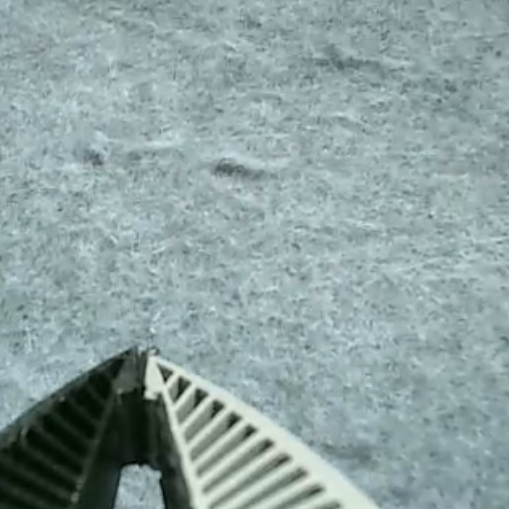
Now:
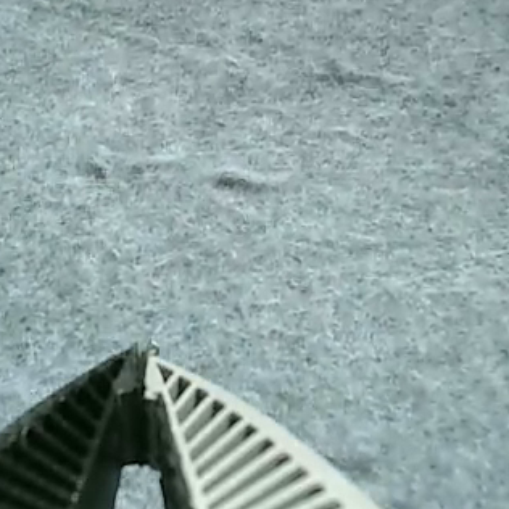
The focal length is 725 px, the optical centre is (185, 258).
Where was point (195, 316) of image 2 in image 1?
[194, 303]
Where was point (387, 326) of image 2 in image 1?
[386, 313]
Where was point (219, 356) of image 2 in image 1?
[218, 344]
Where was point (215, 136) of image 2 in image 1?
[213, 122]
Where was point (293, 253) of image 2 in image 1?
[292, 240]
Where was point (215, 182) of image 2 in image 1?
[213, 169]
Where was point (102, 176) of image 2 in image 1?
[99, 162]
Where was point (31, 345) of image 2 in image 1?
[28, 333]
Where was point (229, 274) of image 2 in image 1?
[228, 261]
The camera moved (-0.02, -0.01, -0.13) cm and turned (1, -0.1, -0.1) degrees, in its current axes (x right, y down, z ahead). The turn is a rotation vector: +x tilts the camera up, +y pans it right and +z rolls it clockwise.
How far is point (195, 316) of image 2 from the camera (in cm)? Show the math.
Match in image 1: (194, 303)
Lens distortion: small
With the camera's turn undone = (194, 303) rotated by (-1, 0.1, 0.1) degrees = (195, 316)
Shift in x = 195 − 195 = 0 px, too small to triangulate
Estimated depth ≈ 17.2 cm
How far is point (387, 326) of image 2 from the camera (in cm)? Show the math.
Match in image 1: (386, 313)
Lens distortion: small
With the camera's turn undone = (386, 313) rotated by (-1, 0.1, 0.1) degrees = (388, 326)
Shift in x = 388 − 387 = 1 px, too small to triangulate
Estimated depth ≈ 16.7 cm
